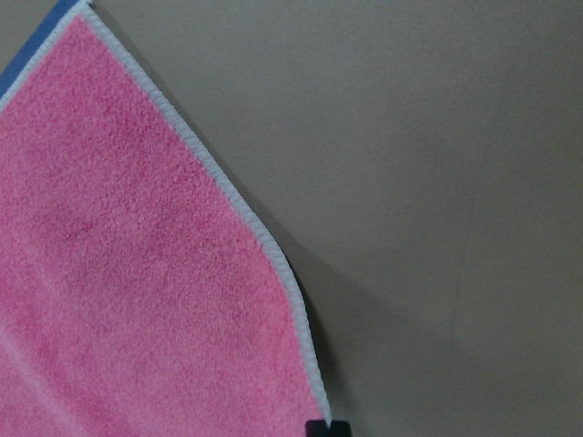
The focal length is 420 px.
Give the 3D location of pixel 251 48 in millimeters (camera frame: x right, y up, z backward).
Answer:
(-18, 77, -192)

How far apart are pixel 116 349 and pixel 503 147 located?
0.670 ft

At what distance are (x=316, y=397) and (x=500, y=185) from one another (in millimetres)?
112

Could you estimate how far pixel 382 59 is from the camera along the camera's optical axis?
17.7 cm

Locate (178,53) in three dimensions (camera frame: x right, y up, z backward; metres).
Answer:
(-0.054, 0.079, -0.201)

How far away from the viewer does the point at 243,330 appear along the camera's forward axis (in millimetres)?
191

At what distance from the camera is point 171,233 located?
201 mm

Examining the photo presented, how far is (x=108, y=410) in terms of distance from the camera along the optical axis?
0.221 metres

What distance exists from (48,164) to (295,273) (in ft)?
0.474

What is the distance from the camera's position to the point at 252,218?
0.194 metres

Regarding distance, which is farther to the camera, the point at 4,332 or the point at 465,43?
the point at 4,332

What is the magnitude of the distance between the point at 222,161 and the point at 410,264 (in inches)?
3.85

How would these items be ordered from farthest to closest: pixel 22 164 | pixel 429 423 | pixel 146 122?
1. pixel 22 164
2. pixel 146 122
3. pixel 429 423

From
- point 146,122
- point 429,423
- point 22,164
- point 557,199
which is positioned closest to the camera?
point 557,199

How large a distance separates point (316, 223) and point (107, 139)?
11.5 centimetres

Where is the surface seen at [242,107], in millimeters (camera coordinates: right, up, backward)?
(-23, 51, -195)

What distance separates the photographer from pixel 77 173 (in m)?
0.218

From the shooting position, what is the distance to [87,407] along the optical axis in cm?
22.6

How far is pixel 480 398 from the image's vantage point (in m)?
0.177

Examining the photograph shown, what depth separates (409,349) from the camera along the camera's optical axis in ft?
0.601

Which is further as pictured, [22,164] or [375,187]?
[22,164]

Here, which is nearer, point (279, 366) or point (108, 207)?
point (279, 366)

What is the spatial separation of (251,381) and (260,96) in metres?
0.129
